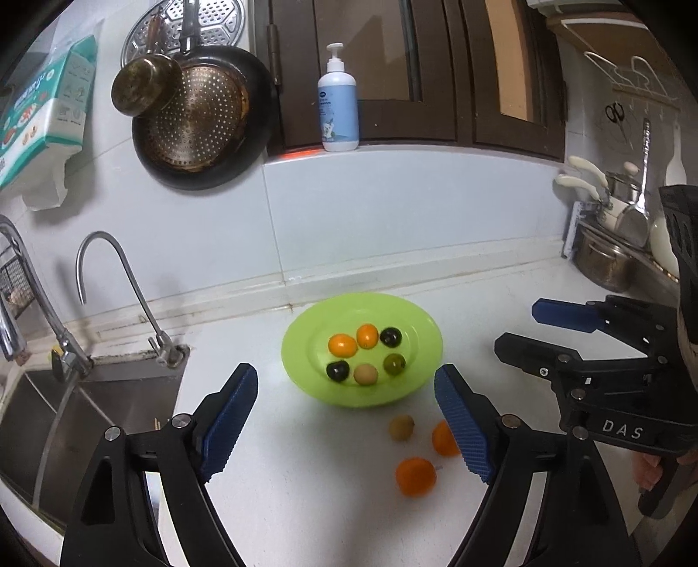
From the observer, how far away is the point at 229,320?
452 millimetres

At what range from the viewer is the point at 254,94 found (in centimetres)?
25.8

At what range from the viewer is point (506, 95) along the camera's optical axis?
1.286 ft

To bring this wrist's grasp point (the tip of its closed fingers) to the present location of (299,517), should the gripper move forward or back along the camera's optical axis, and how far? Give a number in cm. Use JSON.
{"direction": "forward", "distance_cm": 5.4}

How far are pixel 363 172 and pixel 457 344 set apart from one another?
29.5 cm

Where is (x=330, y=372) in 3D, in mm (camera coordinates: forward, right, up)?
(312, -19, -92)

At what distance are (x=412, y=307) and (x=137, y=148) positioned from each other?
0.488 metres

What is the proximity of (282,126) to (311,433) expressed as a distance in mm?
455

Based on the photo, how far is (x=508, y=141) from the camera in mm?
448

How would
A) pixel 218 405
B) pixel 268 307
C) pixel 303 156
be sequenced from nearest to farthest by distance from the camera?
pixel 218 405 → pixel 303 156 → pixel 268 307

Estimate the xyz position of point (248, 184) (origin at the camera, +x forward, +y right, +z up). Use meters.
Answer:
(0.358, -0.146, 0.167)

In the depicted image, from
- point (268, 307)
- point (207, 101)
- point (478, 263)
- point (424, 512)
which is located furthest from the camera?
point (478, 263)

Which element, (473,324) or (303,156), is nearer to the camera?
(303,156)

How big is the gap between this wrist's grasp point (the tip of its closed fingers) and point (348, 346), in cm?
21.5

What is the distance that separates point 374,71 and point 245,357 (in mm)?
540

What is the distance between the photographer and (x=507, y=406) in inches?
10.31

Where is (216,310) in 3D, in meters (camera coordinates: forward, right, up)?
(0.444, -0.235, -0.026)

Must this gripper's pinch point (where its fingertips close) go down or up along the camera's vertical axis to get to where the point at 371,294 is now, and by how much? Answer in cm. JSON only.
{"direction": "up", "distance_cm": 3.8}

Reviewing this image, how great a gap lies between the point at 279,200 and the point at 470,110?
16.67 inches

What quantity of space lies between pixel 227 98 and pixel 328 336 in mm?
362

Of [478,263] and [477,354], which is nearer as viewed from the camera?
[477,354]

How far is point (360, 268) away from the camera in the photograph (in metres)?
0.473

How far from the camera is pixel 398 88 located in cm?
38.5

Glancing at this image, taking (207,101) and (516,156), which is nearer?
(207,101)

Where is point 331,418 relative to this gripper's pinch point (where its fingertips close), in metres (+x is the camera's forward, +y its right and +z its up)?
(0.152, -0.017, -0.104)

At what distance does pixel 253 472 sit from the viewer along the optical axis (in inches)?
8.88

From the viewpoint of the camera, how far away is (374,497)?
200mm
